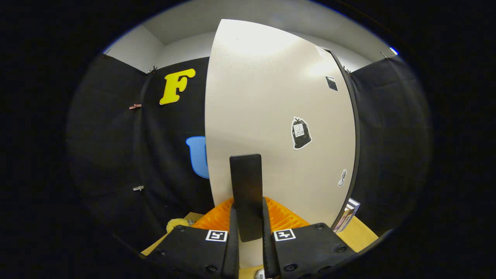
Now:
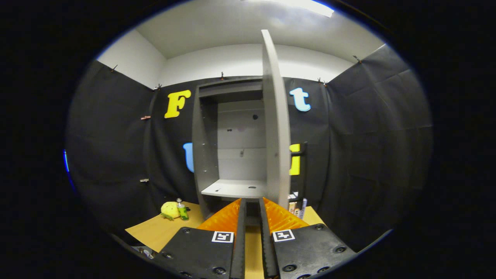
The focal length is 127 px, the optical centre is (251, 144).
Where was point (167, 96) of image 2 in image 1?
[164, 77]
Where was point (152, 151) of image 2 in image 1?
[146, 150]
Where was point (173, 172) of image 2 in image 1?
[174, 177]
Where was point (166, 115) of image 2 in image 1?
[161, 101]
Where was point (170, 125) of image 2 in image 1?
[168, 114]
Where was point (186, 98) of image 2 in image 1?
[189, 78]
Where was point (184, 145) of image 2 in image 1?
[188, 140]
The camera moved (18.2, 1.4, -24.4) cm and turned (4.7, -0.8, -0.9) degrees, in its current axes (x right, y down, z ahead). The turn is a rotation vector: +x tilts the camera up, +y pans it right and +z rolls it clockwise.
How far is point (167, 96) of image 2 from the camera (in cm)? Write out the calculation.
Match in image 1: (164, 77)
Lens distortion: too large to triangulate
Estimated depth ≈ 95.6 cm
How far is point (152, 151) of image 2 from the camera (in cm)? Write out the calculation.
Match in image 1: (146, 150)
Lens distortion: too large to triangulate
Estimated depth ≈ 89.6 cm
